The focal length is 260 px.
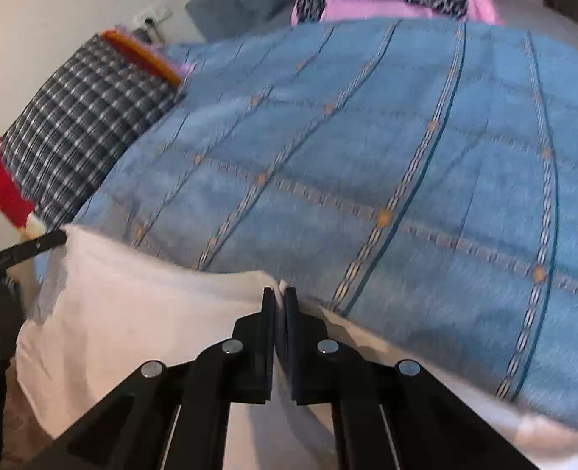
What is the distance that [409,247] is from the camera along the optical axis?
0.168m

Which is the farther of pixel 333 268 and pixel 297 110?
pixel 297 110

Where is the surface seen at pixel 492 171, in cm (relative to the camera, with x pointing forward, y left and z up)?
(16.6, -17.4, 5.3)

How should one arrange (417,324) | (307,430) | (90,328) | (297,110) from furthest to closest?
(297,110), (90,328), (417,324), (307,430)

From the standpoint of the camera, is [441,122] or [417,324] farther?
[441,122]

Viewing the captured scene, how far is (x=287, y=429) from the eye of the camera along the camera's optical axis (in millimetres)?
118

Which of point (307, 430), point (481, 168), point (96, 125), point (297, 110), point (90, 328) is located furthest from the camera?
point (96, 125)

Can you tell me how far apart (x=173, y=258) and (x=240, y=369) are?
8.34 inches

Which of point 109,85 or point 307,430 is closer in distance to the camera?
point 307,430

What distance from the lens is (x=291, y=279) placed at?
19.1cm

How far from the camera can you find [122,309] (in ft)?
0.639

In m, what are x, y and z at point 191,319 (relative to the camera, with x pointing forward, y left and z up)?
(0.172, 0.070, -0.061)

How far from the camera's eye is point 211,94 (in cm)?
47.5

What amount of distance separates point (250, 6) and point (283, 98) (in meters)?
1.039

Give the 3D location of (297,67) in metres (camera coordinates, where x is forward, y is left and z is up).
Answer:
(0.391, -0.018, 0.294)

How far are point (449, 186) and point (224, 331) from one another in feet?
0.655

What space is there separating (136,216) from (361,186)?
0.301 meters

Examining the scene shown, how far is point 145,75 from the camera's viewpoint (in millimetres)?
493

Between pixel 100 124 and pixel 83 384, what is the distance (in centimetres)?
51.8

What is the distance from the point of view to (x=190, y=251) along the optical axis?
9.74 inches

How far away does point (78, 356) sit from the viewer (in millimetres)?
183

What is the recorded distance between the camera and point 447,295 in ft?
0.459

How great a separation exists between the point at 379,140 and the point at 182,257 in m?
0.229
